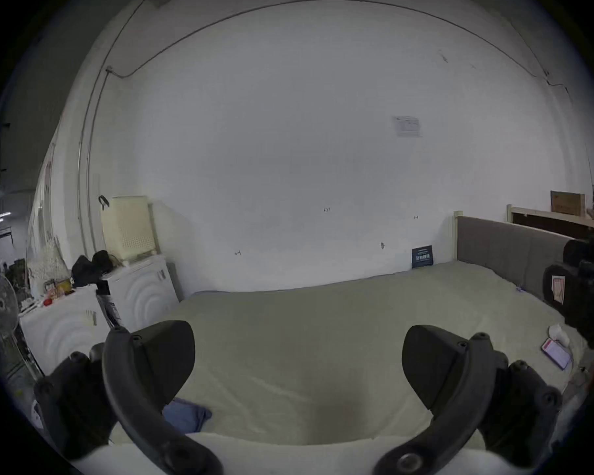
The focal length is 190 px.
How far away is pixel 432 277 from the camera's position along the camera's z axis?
2.906 feet

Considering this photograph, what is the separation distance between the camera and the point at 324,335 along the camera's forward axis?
2.136ft

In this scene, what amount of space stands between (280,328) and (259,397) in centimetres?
36.2

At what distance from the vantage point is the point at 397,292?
33.41 inches

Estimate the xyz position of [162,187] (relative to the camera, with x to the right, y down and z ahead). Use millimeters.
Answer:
(-1105, -407, 1235)

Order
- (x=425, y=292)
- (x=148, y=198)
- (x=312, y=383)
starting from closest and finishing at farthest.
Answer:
(x=312, y=383)
(x=425, y=292)
(x=148, y=198)

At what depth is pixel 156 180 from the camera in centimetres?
123.0

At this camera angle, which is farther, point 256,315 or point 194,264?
point 194,264

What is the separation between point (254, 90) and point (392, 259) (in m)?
1.534

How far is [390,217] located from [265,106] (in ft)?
3.696

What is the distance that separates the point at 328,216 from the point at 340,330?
0.694m

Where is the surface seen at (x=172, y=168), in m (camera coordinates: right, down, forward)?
(-0.986, -0.549, 1.199)

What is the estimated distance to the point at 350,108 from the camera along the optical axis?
1006 millimetres

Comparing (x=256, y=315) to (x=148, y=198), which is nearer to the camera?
(x=256, y=315)

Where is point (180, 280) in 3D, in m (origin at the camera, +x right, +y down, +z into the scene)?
(-0.983, 0.360, 1.346)

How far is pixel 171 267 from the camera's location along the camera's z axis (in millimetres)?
1338

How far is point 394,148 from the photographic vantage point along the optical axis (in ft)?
3.349

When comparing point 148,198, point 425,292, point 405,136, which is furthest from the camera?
point 148,198

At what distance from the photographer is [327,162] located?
42.96 inches

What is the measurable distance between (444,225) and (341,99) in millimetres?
1134

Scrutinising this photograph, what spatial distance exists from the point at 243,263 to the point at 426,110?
1.743 m

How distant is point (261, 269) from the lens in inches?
48.96
